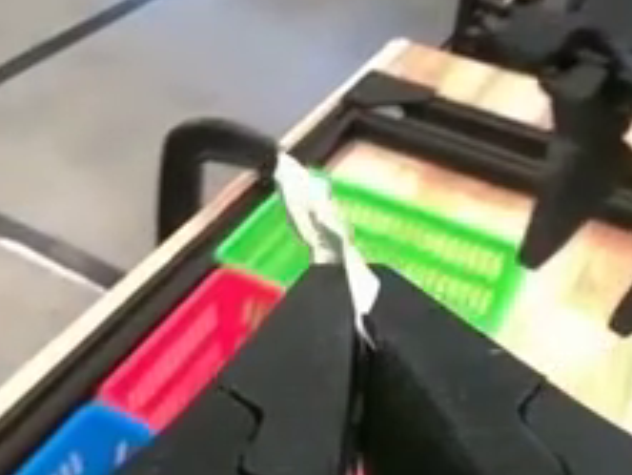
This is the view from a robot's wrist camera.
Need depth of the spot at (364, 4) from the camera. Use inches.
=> 119.9 inches
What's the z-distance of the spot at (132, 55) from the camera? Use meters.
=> 2.603 meters
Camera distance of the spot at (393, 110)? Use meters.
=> 0.736 meters
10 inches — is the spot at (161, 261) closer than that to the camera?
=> No
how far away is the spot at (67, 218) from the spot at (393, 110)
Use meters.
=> 1.398 meters
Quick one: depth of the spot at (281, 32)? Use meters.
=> 2.806 meters
